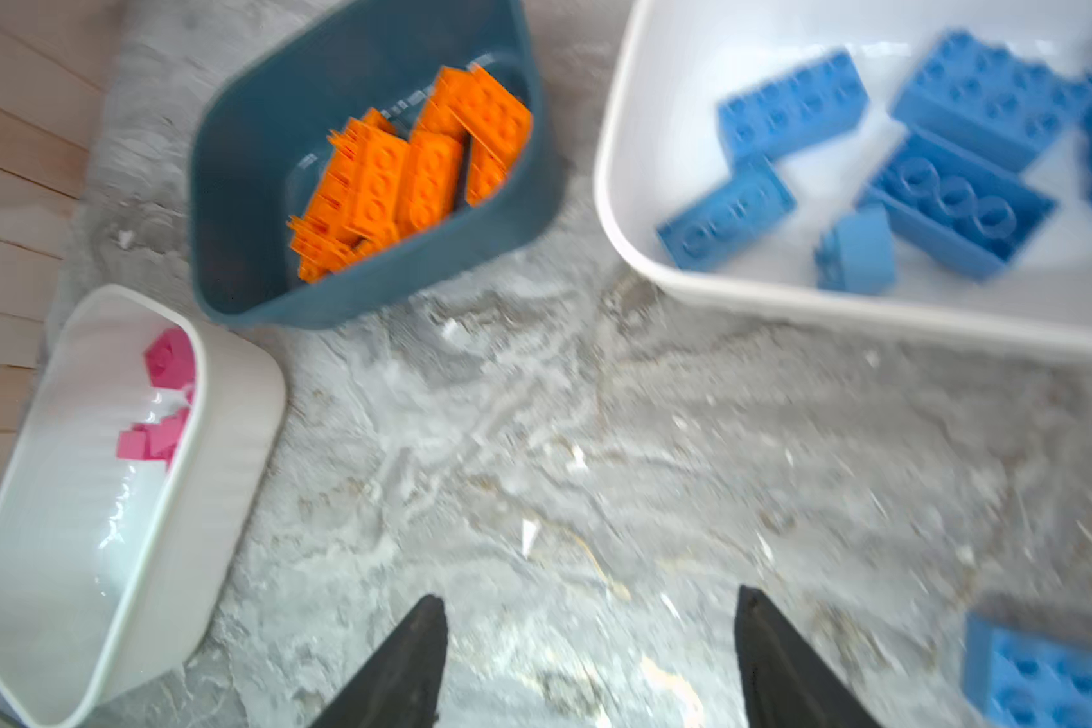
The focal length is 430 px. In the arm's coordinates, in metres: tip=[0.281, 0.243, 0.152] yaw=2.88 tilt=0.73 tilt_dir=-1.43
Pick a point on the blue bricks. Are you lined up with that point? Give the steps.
Blue bricks: at (958, 146)
Going straight down, the gripper lands at: (667, 526)
Offset right in the image ≈ 0.145 m
Offset up in the image ≈ 0.167 m
Image right, in the arm's axes = (cos(yaw), sin(yaw)) = (cos(2.88), sin(2.88)) = (-0.966, 0.259)
Image up, in the arm's axes = (-sin(yaw), cos(yaw)) = (-0.259, -0.966)
Move = offset right · image right + offset up · image up = 0.145 · (-0.966, 0.259) + 0.167 · (-0.259, -0.966) = (-0.183, -0.124) m
New position = tip + move = (0.281, 0.243) + (-0.183, -0.124) = (0.098, 0.119) m
Distance to move = √((-0.183)² + (-0.124)²) = 0.221 m
Lined up (within 0.02 m)? 0.221 ≥ 0.02, so no
